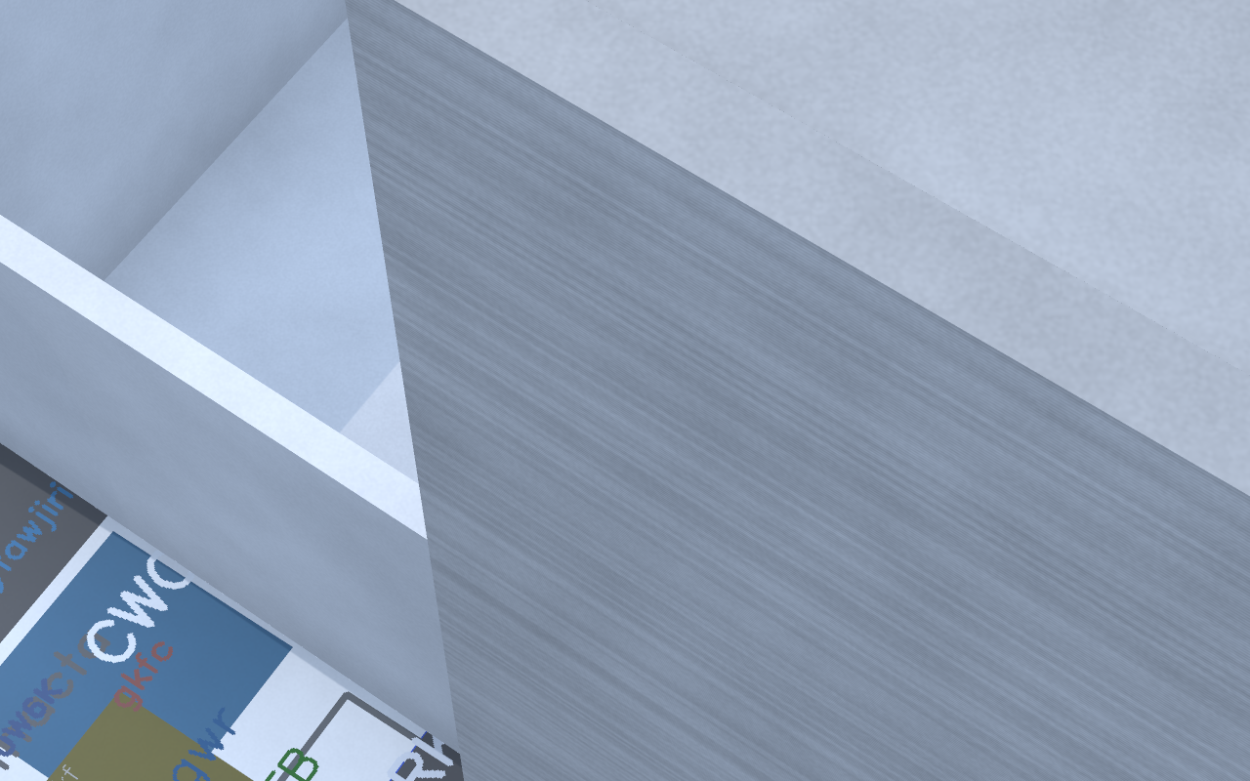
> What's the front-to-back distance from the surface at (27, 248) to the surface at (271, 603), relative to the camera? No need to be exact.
0.07 metres
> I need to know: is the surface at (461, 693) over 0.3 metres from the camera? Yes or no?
Yes
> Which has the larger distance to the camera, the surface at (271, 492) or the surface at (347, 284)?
The surface at (347, 284)
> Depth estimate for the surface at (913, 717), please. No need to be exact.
0.30 metres
